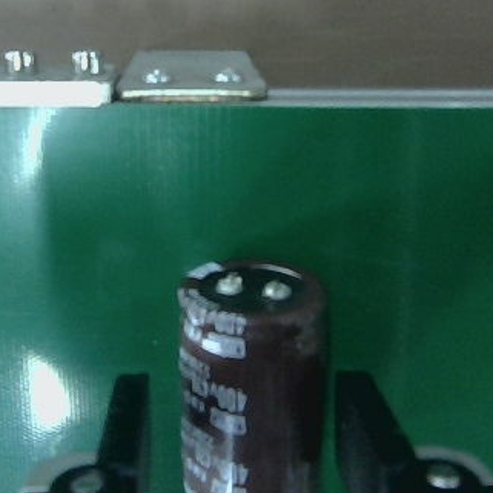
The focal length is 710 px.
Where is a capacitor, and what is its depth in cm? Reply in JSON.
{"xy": [254, 337], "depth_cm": 13.5}
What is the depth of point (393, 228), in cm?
16.3
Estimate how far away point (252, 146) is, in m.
0.159
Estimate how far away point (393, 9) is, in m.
0.216
